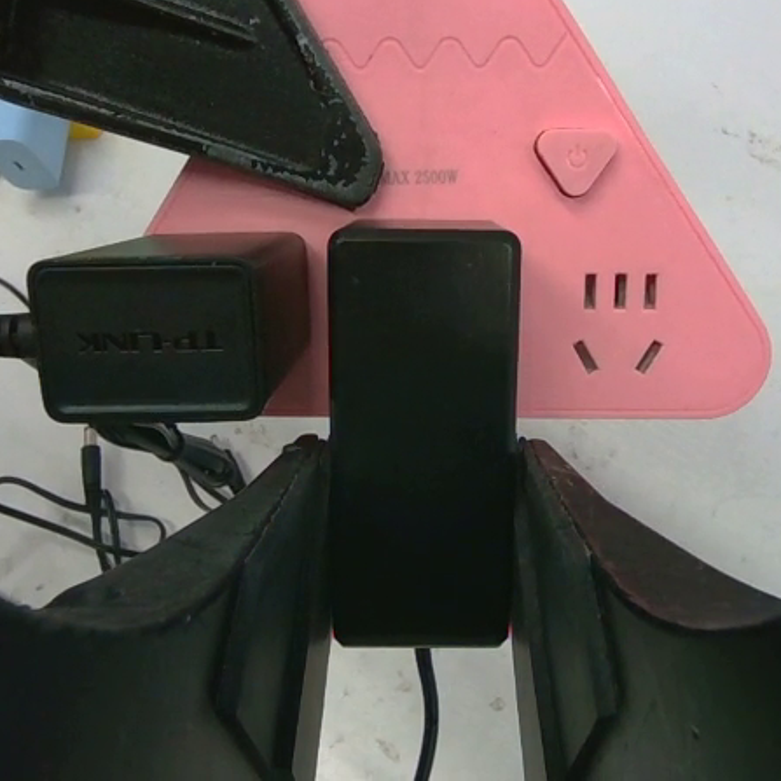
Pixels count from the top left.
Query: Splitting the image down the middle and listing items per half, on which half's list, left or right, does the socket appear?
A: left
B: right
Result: B: right
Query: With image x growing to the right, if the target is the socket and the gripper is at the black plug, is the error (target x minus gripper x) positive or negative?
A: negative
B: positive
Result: B: positive
